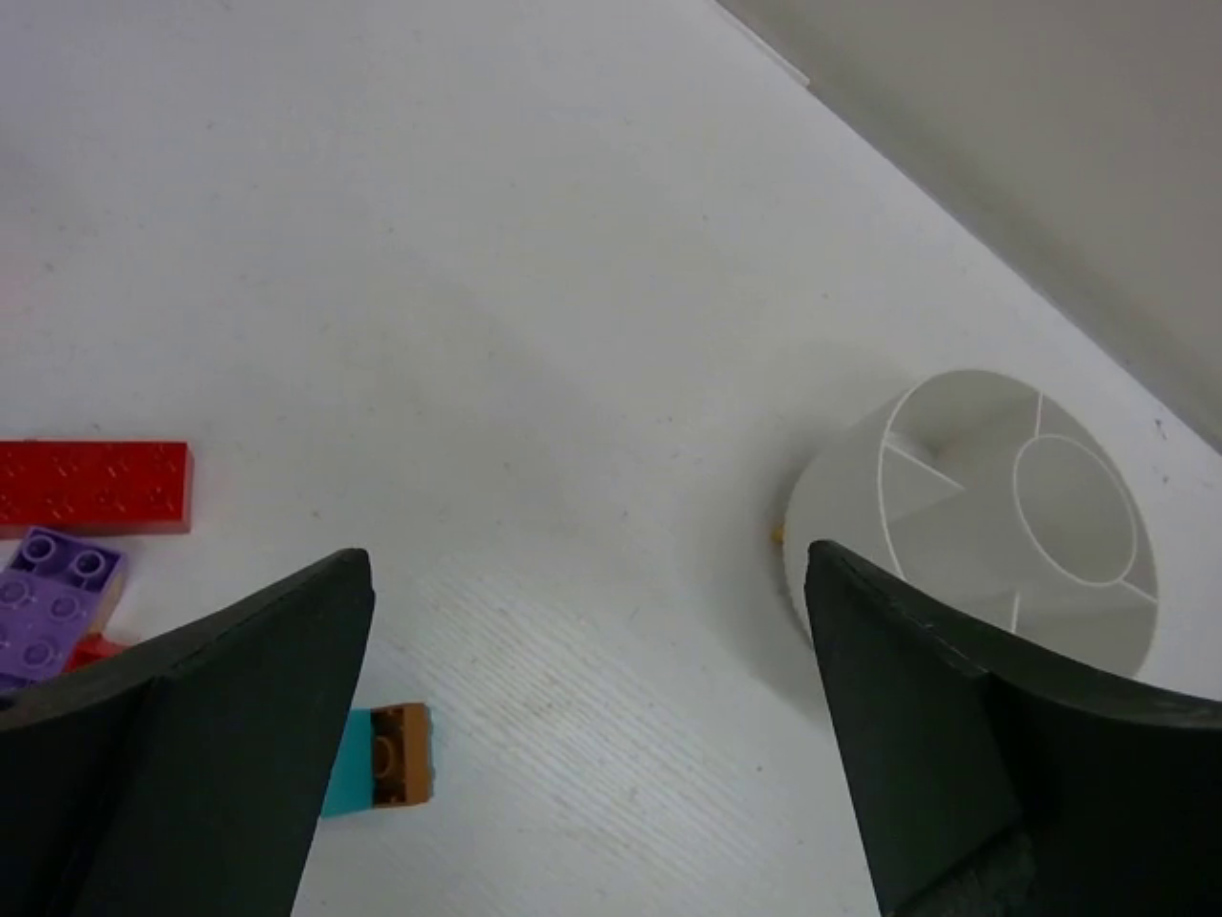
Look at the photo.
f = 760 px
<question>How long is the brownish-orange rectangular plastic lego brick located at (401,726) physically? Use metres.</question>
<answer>Approx. 0.030 metres</answer>
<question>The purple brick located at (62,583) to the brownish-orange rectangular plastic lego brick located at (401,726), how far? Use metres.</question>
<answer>Approx. 0.128 metres</answer>
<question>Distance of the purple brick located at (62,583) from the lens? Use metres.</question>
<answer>Approx. 0.255 metres</answer>
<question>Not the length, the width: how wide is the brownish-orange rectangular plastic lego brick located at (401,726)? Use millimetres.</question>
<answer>Approx. 19 millimetres</answer>
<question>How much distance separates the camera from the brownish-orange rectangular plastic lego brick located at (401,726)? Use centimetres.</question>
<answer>Approx. 24.5 centimetres</answer>
